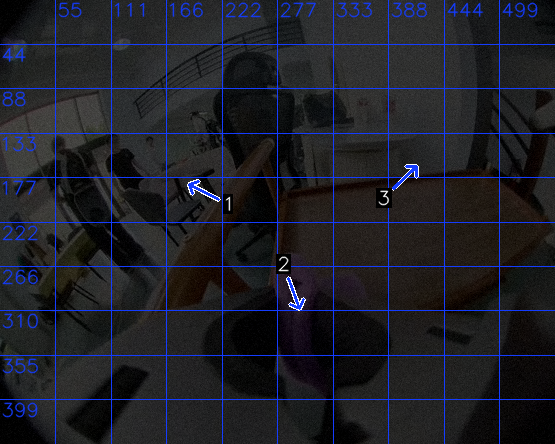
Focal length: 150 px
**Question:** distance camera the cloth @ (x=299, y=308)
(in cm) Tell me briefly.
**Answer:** From the viewpoint of this photo, the cloth @ (x=299, y=308) is 8 centimetres away.

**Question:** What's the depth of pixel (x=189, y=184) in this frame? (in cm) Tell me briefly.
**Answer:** The depth of pixel (x=189, y=184) is 162 centimetres.

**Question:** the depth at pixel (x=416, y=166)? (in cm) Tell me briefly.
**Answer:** The range from the camera to pixel (x=416, y=166) is 55 centimetres.

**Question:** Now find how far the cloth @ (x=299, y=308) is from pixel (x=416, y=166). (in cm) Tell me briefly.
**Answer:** The 3D distance between pixel (x=416, y=166) and the cloth @ (x=299, y=308) comes to 92 centimetres.

